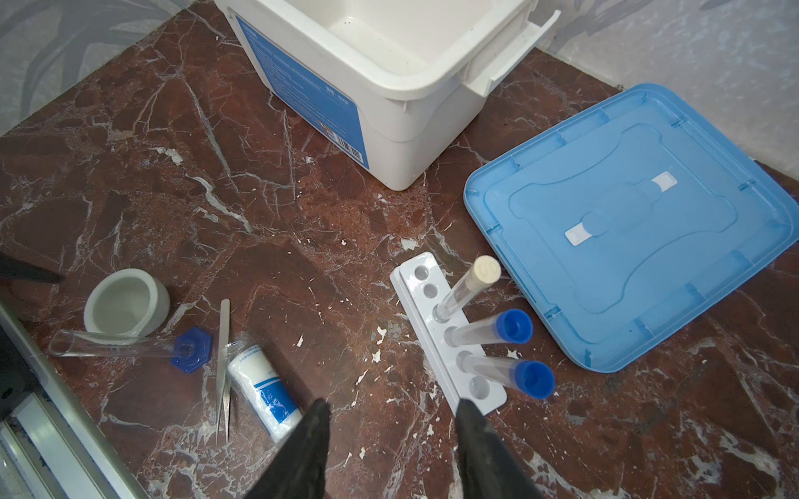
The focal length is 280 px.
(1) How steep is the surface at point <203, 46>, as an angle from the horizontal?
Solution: 0°
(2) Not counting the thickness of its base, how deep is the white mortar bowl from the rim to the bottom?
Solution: 25 mm
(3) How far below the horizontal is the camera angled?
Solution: 70°
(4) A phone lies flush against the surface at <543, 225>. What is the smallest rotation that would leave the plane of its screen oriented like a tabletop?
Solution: 1°
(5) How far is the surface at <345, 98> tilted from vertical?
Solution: 6°
